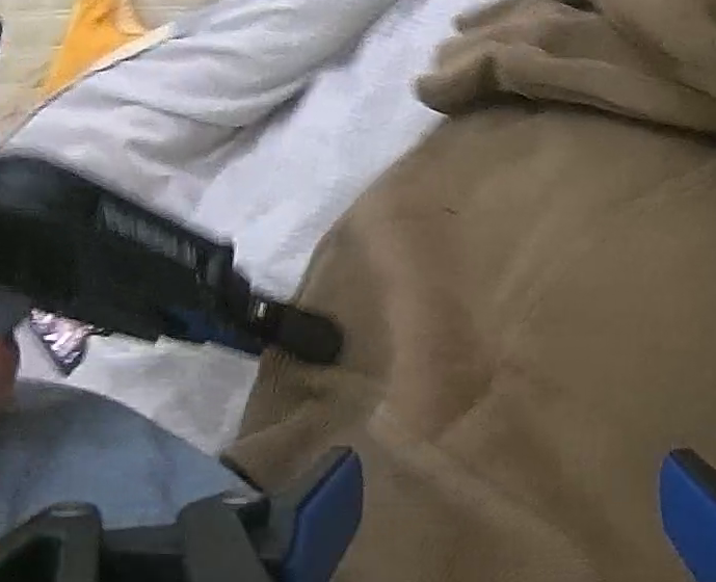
Question: How far is the spot at <592, 72> from where the picture was taken? In millimeters, please. Answer in a sentence.
Answer: In this image, the depth of the spot at <592, 72> is roughly 296 mm.

Question: What is the true 3D distance from the spot at <286, 104> to the spot at <429, 33>? In millimeters, please. Answer in a sentence.
Answer: The straight-line distance between the spot at <286, 104> and the spot at <429, 33> is 158 mm.

Question: In this picture, how far from the camera is the spot at <686, 258>? In millimeters, please. Answer in a sentence.
Answer: The spot at <686, 258> lies at roughly 219 mm from the camera.

Question: which of the spot at <429, 33> and the spot at <445, 157> does the camera see from farther away
Answer in a sentence.
Answer: Between the spot at <429, 33> and the spot at <445, 157>, the object deeper in the scene is the spot at <429, 33>.

Question: Seen from the camera, which is farther off, the spot at <435, 67> or the spot at <286, 104>? Answer in a sentence.
Answer: Given the spot at <435, 67> and the spot at <286, 104>, the farther one from the lens is the spot at <286, 104>.

